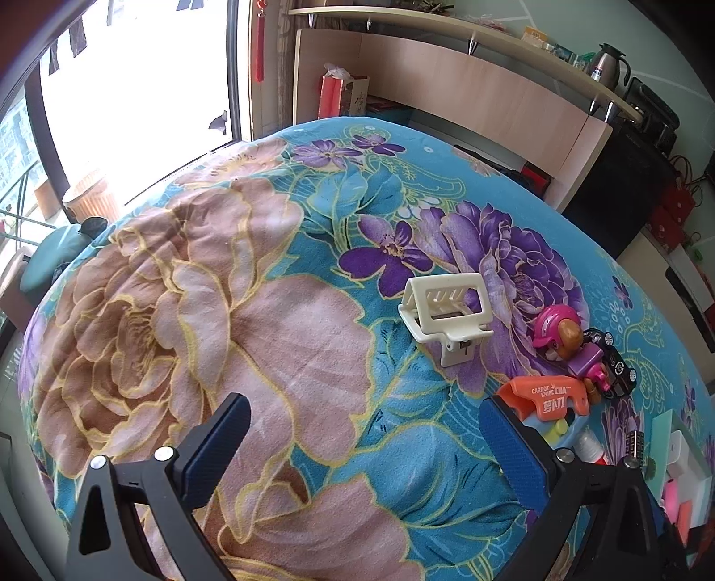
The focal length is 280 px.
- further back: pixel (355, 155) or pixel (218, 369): pixel (355, 155)
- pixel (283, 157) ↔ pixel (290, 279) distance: 16 centimetres
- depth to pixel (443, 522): 11 centimetres
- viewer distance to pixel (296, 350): 15 centimetres
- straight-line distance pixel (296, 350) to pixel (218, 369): 5 centimetres
